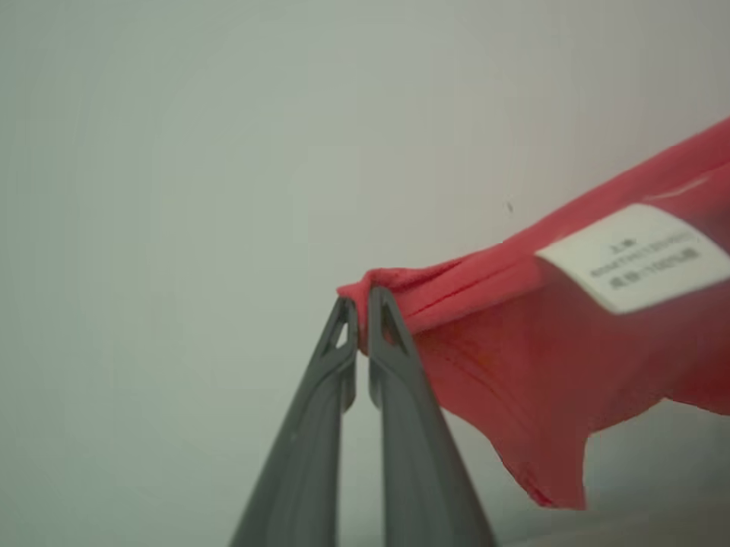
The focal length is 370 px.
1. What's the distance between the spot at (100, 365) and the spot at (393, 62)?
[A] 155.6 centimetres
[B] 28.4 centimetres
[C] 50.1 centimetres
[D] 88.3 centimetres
C
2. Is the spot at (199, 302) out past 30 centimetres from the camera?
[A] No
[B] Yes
B
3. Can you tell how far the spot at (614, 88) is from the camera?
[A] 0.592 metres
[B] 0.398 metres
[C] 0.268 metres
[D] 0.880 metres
B
